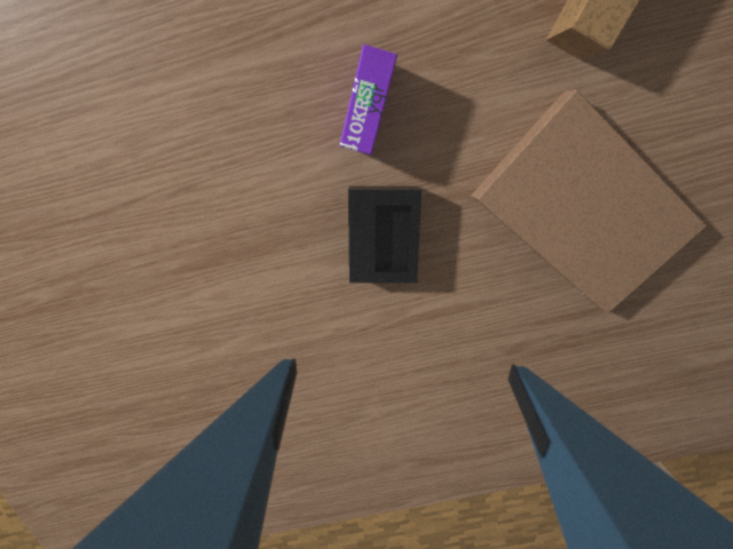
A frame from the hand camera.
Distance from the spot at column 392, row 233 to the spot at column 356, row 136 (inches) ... 3 inches
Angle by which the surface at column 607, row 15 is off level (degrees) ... 0°
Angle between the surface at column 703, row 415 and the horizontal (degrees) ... 0°
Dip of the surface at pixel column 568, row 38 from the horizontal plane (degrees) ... 90°
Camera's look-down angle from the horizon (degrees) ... 70°
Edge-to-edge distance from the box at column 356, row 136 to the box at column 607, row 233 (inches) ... 3 inches
